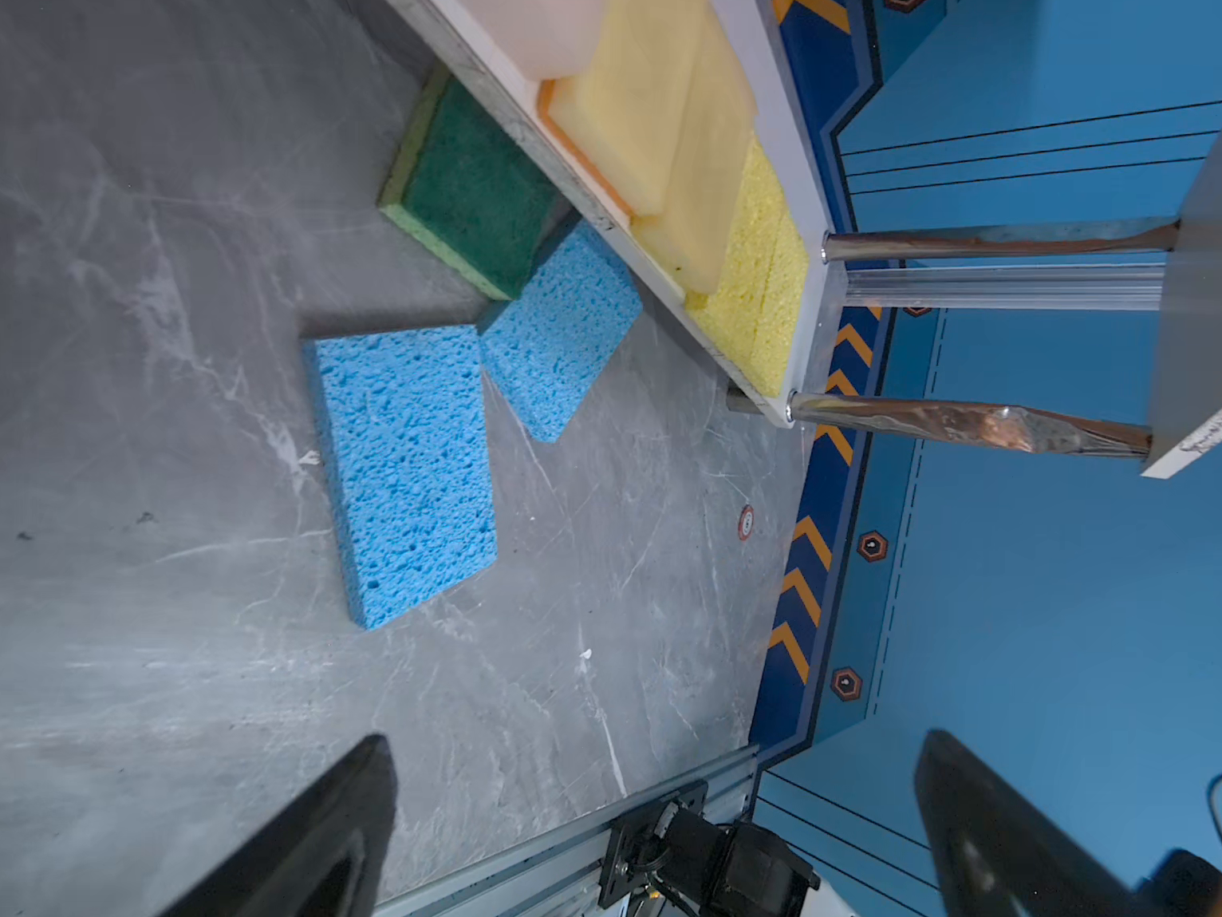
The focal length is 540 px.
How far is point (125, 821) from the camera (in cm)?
18.7
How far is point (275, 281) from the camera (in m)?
0.202
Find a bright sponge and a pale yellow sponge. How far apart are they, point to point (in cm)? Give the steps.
Bright sponge: at (392, 385), depth ~ 23.3 cm
Pale yellow sponge: at (679, 235), depth ~ 27.5 cm
Difference in the image plane ~ 14.8 cm
Depth difference = 27.5 - 23.3 = 4.2 cm
Straight-line distance = sqrt(difference in the image plane**2 + depth difference**2) = sqrt(14.8**2 + 4.2**2) = 15.4 cm
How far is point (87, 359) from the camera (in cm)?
16.3
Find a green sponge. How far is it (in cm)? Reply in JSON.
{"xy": [467, 195], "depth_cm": 24.3}
